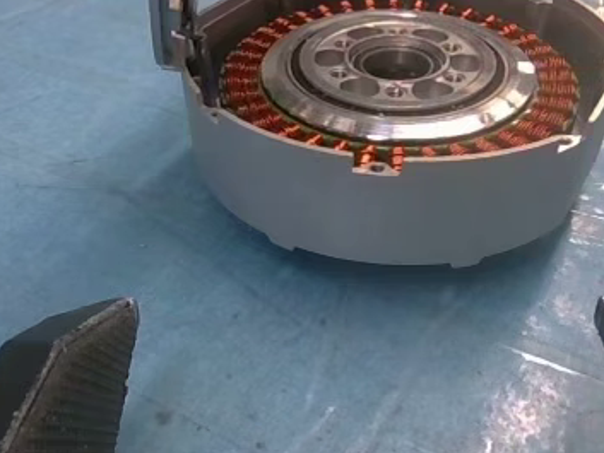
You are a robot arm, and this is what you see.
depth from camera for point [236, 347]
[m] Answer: 0.129 m
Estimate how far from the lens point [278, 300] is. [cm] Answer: 13.8 cm
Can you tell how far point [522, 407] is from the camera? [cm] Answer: 11.8 cm
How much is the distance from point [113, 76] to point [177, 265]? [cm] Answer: 8.9 cm
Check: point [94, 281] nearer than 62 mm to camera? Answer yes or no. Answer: no
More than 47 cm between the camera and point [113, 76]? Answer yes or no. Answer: no
